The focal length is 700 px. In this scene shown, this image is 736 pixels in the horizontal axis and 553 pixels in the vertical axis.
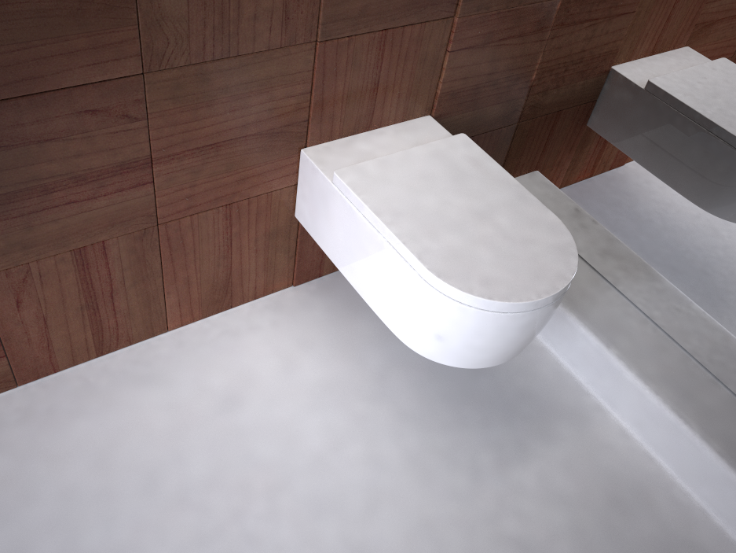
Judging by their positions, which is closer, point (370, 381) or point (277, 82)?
point (277, 82)

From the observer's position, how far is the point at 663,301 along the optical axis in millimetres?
1550

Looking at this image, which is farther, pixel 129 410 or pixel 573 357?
pixel 573 357

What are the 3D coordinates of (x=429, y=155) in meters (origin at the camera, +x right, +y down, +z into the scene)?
(0.12, -0.24, 1.39)

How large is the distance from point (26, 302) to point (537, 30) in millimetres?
1191

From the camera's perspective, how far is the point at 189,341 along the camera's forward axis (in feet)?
5.00

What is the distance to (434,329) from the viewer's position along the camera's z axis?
1218 millimetres

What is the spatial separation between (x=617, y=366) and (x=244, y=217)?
85cm

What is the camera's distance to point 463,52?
1.45 meters

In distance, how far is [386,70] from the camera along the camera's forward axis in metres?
1.37

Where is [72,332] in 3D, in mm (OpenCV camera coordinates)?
(-585, 110, 1368)

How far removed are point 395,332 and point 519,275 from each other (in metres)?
0.26

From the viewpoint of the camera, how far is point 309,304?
165 centimetres

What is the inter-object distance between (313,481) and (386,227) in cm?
51

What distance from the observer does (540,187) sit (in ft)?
5.74

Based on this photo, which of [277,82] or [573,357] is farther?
[573,357]

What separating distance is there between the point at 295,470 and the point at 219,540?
193 millimetres

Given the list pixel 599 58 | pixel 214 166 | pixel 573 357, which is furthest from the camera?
pixel 573 357

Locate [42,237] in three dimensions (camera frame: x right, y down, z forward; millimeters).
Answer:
(-555, -67, 1179)

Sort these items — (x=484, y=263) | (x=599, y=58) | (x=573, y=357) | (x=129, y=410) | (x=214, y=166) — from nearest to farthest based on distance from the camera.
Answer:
(x=484, y=263) → (x=214, y=166) → (x=129, y=410) → (x=599, y=58) → (x=573, y=357)

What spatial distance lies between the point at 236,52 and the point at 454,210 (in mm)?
468

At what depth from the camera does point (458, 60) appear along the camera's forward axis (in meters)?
1.46

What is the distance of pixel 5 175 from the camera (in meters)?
1.07
